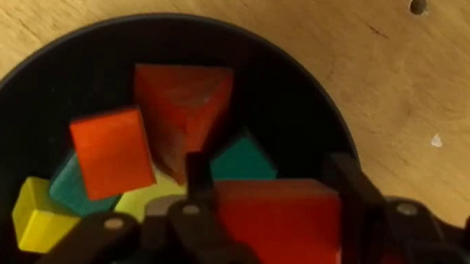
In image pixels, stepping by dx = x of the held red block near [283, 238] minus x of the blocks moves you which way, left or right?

Right.

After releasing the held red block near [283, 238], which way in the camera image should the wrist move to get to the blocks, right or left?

Left.

